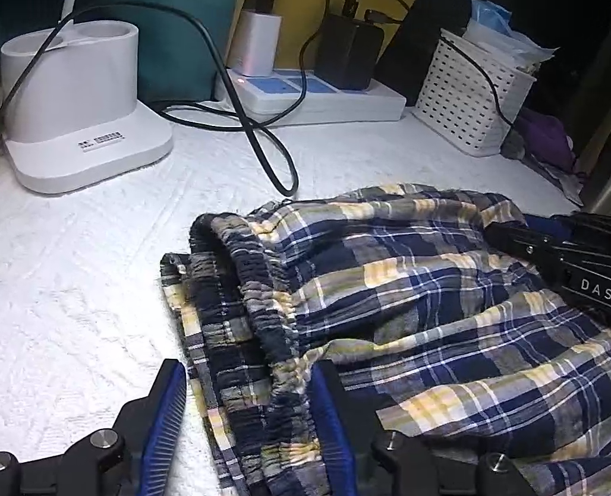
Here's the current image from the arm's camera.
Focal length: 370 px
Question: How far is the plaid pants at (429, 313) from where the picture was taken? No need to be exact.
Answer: Around 14 centimeters.

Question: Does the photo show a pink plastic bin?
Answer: No.

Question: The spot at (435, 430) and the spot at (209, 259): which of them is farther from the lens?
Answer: The spot at (209, 259).

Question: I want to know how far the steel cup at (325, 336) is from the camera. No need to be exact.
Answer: Not in frame.

